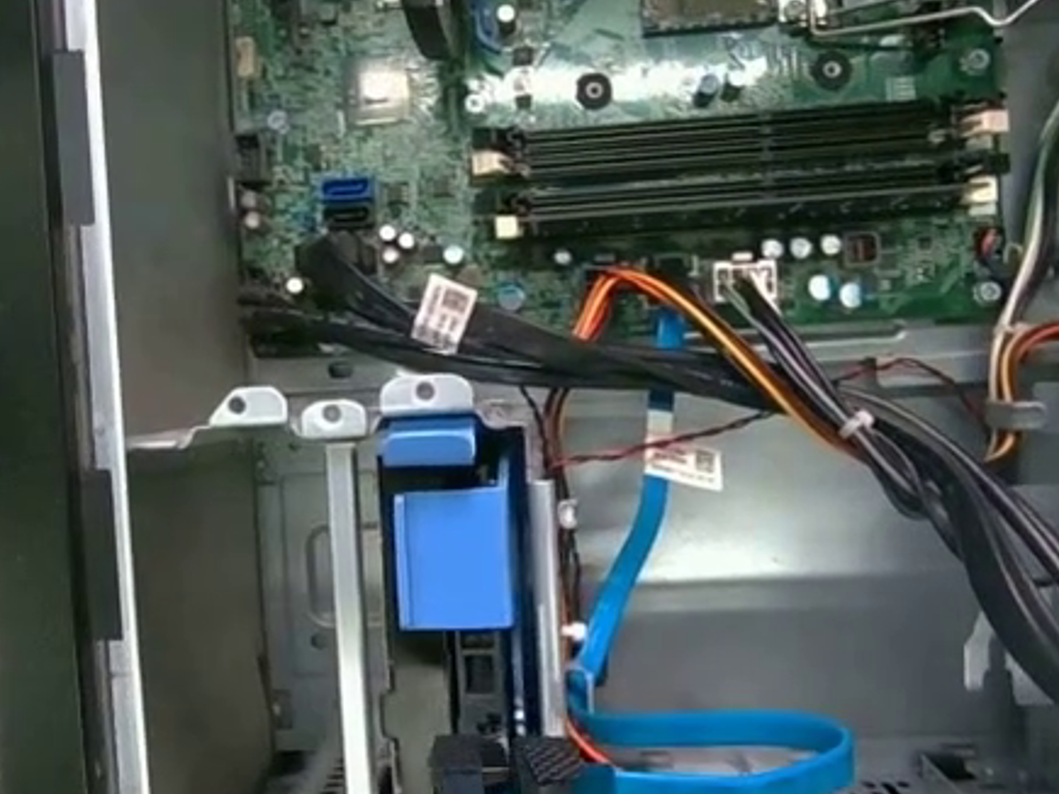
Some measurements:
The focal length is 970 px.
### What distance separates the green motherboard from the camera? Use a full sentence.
The depth of the green motherboard is 31.1 cm.

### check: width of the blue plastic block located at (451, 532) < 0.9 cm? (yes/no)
No

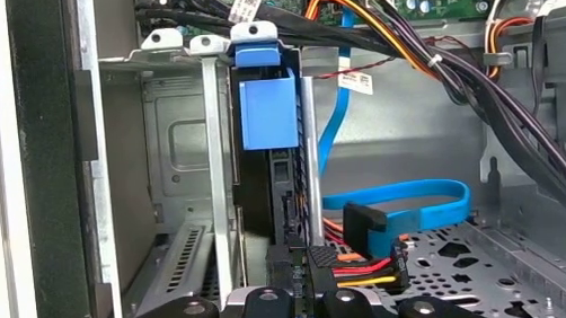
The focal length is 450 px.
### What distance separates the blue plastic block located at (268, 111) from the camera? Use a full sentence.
The depth of the blue plastic block located at (268, 111) is 16.9 cm.

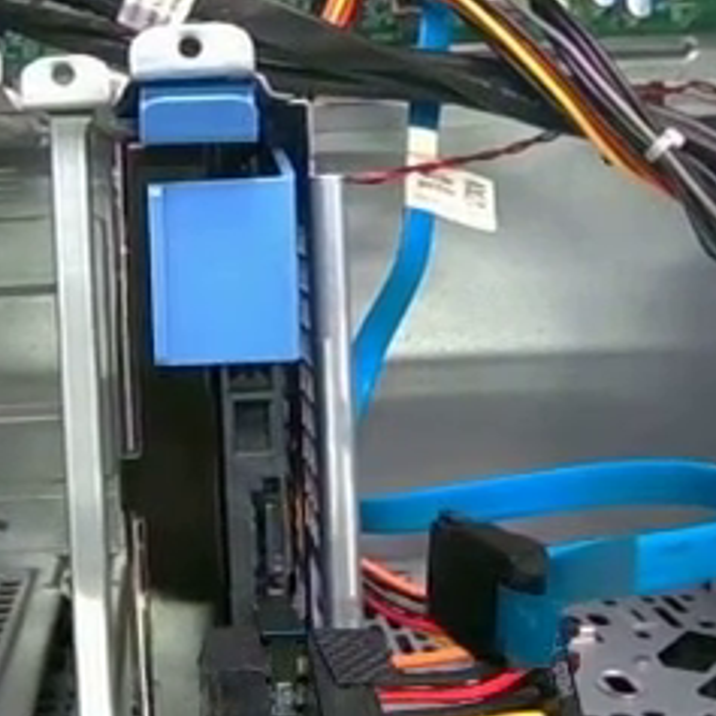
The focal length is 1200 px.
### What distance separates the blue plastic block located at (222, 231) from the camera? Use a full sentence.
The depth of the blue plastic block located at (222, 231) is 17.0 cm.

